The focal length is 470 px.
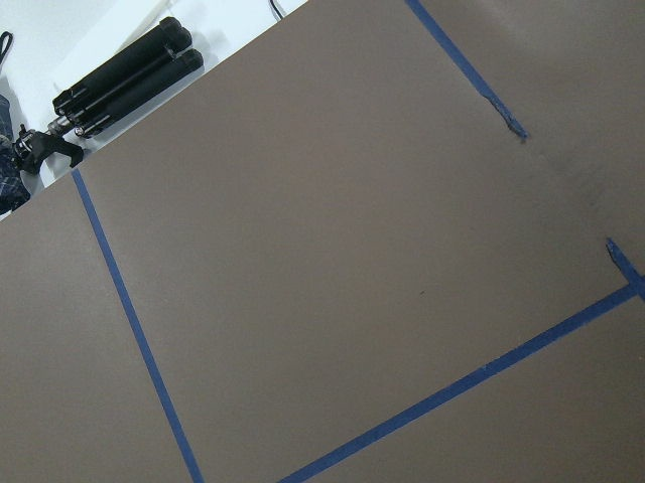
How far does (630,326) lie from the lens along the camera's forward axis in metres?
0.355

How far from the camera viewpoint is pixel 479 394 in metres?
0.374

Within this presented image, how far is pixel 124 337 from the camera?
472 millimetres

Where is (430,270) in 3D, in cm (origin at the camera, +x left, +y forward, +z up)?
(-9.3, 40.4, -2.2)

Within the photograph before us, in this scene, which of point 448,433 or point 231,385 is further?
point 231,385

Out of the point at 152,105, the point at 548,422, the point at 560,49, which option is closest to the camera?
the point at 548,422

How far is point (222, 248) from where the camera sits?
46.3cm

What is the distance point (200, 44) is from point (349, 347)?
0.445 m

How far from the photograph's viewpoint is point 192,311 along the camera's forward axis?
18.01 inches

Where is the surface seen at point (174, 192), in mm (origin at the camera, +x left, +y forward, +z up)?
(155, 490, 54)

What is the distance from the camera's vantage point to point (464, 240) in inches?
15.80

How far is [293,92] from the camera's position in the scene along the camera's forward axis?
475mm

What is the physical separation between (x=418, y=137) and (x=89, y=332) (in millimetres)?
384

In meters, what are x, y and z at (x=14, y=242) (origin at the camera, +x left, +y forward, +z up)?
(0.353, 0.535, 0.003)

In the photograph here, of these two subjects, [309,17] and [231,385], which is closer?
[231,385]

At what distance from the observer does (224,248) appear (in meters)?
0.462

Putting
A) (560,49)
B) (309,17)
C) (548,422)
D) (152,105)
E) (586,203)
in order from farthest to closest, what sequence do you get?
1. (152,105)
2. (309,17)
3. (560,49)
4. (586,203)
5. (548,422)

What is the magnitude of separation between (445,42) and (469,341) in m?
0.276

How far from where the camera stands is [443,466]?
0.371 metres

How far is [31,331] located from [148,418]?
0.174 m

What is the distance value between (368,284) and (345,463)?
0.151 meters

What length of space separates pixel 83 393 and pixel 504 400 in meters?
0.399

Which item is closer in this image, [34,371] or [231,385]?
[231,385]
